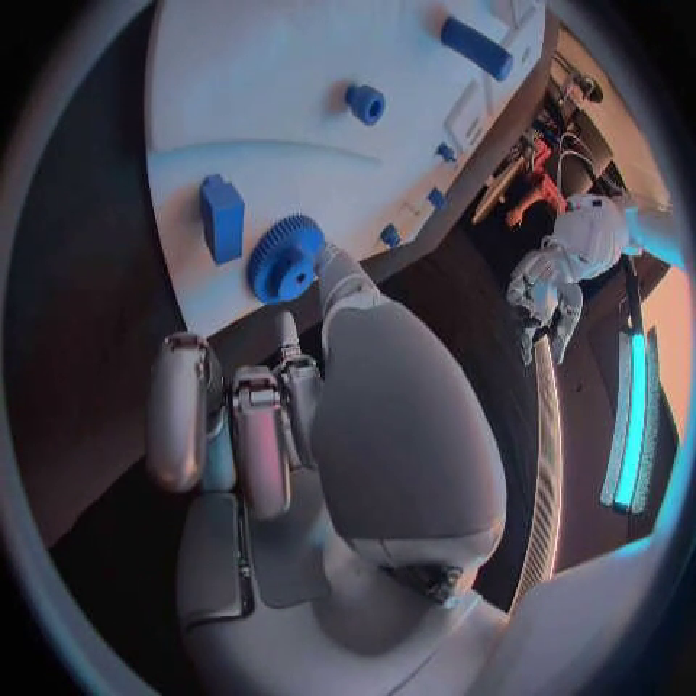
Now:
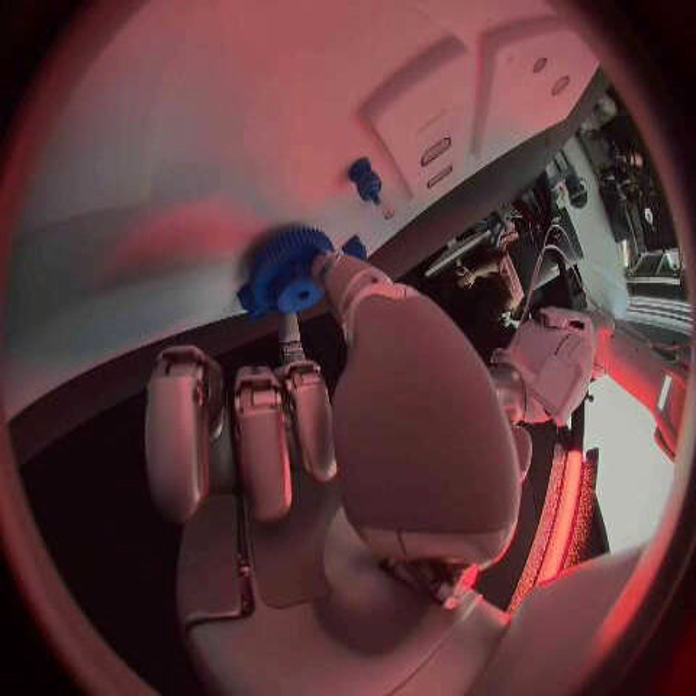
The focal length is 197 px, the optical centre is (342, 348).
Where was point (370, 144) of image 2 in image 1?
[445, 136]
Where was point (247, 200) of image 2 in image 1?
[404, 172]
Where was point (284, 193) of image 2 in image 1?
[415, 167]
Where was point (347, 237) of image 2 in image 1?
[431, 190]
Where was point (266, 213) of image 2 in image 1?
[407, 179]
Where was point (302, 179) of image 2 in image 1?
[422, 159]
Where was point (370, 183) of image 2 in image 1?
[449, 155]
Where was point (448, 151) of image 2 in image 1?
[478, 123]
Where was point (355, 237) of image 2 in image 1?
[435, 189]
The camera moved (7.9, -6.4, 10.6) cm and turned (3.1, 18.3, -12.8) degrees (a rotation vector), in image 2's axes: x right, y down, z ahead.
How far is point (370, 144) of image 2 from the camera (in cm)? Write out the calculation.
Same point in image 1: (445, 136)
Lens distortion: too large to triangulate
Depth ≈ 8.2 cm
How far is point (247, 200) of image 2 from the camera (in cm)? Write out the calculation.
Same point in image 1: (404, 172)
Lens distortion: too large to triangulate
Depth ≈ 7.5 cm
